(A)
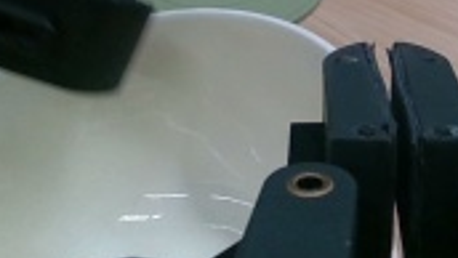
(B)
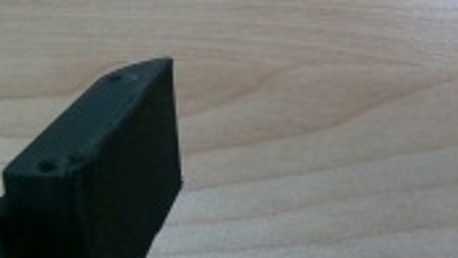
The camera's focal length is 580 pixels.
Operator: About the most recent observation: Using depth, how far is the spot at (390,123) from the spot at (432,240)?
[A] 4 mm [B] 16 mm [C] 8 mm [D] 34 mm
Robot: D
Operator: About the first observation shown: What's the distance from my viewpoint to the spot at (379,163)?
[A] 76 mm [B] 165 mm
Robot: A
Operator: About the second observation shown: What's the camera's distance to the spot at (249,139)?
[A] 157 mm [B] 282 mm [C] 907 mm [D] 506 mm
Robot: A
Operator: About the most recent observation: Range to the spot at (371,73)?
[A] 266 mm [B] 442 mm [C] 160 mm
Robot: C
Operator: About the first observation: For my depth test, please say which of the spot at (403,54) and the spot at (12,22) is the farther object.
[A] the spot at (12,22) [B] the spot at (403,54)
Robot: A
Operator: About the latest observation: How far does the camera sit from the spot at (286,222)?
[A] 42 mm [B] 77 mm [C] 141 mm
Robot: C
